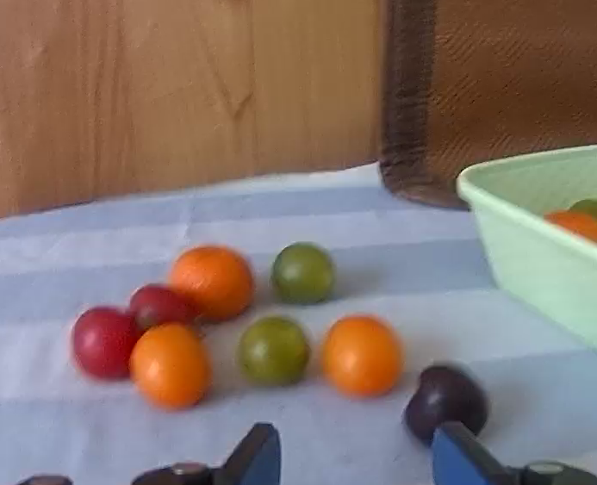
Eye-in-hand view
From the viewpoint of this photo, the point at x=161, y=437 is 0.22 meters away.
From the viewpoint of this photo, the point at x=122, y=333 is 0.24 meters away.
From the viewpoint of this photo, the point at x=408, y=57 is 0.45 meters away.
